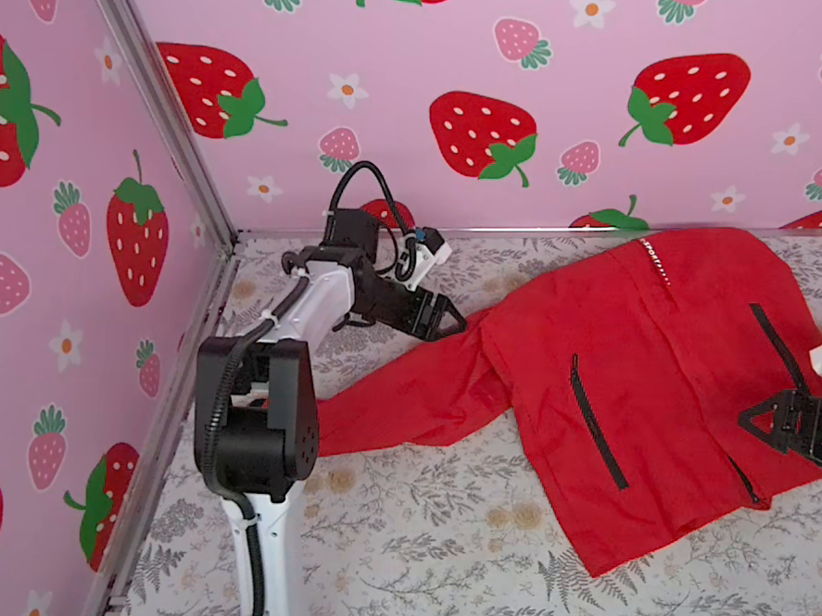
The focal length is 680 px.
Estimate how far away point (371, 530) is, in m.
0.892
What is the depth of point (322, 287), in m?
0.705
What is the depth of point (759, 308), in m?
1.028
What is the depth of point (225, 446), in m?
0.576
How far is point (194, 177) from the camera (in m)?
1.130
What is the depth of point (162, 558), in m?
0.868
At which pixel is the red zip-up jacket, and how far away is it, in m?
(627, 374), 0.964 m
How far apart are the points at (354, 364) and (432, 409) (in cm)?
17.6
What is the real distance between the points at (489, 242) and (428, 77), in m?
0.315
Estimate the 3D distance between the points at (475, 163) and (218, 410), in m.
0.689
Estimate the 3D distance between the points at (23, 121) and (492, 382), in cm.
64.4
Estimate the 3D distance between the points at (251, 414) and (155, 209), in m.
0.629
